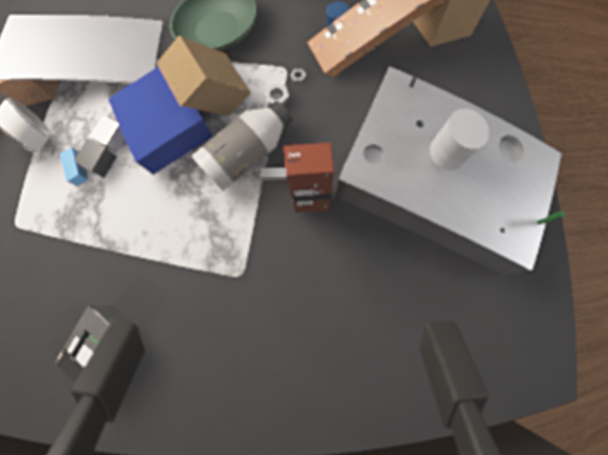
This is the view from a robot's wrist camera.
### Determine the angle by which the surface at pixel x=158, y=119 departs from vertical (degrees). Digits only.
90

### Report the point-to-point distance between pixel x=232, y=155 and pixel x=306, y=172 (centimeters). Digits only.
12

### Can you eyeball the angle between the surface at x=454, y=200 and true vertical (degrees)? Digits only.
90

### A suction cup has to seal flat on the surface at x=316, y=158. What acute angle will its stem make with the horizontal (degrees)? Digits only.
90

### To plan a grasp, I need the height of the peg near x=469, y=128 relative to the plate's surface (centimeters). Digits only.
6

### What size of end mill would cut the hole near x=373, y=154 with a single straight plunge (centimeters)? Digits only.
2

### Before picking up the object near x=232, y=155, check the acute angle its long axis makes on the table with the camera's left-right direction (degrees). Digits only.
42

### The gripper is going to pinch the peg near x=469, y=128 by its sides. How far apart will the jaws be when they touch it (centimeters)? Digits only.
4

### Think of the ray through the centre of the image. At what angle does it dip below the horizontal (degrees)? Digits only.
80

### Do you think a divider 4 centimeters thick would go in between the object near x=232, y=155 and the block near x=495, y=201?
Yes

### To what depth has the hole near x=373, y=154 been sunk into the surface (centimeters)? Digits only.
1

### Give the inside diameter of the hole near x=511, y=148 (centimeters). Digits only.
3

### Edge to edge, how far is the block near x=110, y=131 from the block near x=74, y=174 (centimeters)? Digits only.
3

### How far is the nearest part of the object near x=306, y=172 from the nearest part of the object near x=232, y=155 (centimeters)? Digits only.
5

